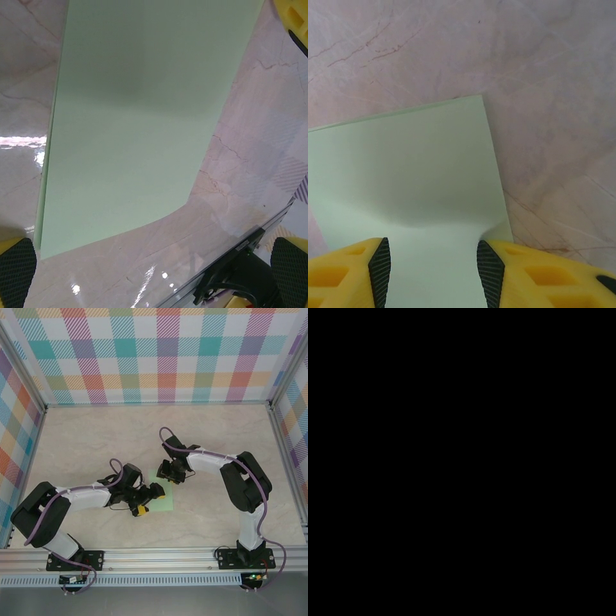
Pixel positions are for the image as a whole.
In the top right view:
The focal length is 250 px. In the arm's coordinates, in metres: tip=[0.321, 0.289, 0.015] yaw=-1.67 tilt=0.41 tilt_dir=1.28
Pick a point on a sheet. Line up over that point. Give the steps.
Sheet: pixel (403, 173)
Spot straight below the gripper: (441, 240)
Gap right in the picture ~ -0.015 m
Gap up in the picture ~ 0.027 m
Picture right, in the arm's axes = (cos(yaw), sin(yaw)) = (cos(-1.67), sin(-1.67)) = (-0.099, -0.995)
Picture up, in the arm's axes = (-sin(yaw), cos(yaw)) = (0.995, -0.099)
Move = gap right * picture right + gap up * picture up = -0.015 * (-0.099, -0.995) + 0.027 * (0.995, -0.099) = (0.028, 0.012) m
Target = tip + move = (0.321, 0.289) + (0.028, 0.012) = (0.349, 0.301) m
Length of the move = sqrt(0.028**2 + 0.012**2) = 0.030 m
Lined up already (within 0.02 m)? 0.030 >= 0.02, so no
